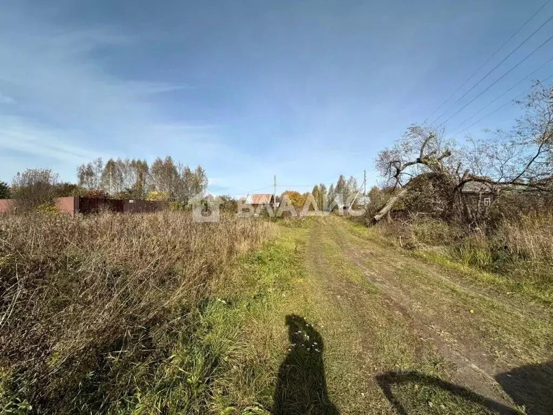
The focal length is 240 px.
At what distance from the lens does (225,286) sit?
4.73 meters

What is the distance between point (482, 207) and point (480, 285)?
17.7ft

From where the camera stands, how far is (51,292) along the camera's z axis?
250 cm

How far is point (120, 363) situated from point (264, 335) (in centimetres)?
161

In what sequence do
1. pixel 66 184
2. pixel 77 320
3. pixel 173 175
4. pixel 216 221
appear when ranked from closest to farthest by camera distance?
pixel 77 320 → pixel 216 221 → pixel 66 184 → pixel 173 175

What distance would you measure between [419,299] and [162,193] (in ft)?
83.1

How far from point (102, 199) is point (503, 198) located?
21.3 metres

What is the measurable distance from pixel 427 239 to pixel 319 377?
8555mm

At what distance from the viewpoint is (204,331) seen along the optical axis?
3.09m

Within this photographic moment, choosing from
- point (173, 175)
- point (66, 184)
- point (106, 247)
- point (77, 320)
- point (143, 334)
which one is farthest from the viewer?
point (173, 175)

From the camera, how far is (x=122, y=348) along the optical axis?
94.2 inches

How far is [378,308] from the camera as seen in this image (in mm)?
4168

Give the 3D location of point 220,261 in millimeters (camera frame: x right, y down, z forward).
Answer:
(-1371, 1318, 5852)

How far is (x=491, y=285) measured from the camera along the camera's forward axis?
5.23 meters

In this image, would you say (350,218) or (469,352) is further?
(350,218)

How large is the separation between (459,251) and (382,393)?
7.04 metres

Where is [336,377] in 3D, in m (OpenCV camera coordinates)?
(0.64, 1.81, 2.55)

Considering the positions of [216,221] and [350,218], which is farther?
[350,218]

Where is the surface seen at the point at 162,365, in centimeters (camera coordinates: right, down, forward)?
(-116, 161, 244)

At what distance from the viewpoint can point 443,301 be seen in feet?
14.5

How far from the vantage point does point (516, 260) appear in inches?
226

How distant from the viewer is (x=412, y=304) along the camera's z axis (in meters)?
4.31

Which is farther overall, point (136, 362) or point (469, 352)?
point (469, 352)
